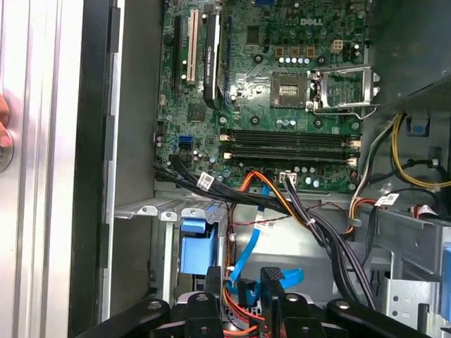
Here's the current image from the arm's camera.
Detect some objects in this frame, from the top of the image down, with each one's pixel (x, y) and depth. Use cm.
green motherboard: [234, 72], 34.0 cm
metal CPU socket bracket: [316, 91], 32.7 cm
blue plastic latch: [417, 127], 33.0 cm
black RAM module: [235, 136], 33.0 cm
black RAM module: [344, 158], 31.8 cm
yellow cable: [412, 180], 28.7 cm
black cable bundle: [218, 191], 27.4 cm
blue plastic latch: [191, 225], 19.6 cm
black cable bundle: [338, 249], 25.5 cm
blue plastic latch: [197, 253], 20.1 cm

